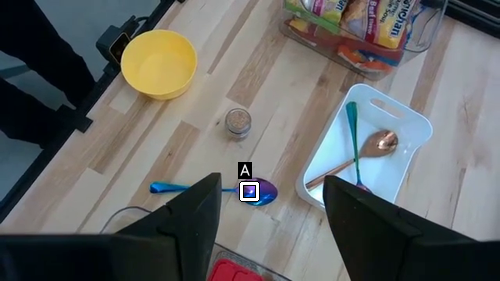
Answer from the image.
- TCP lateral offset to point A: 1.3 centimeters left
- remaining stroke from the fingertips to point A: 24.8 centimeters
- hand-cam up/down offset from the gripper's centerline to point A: 15.5 centimeters down
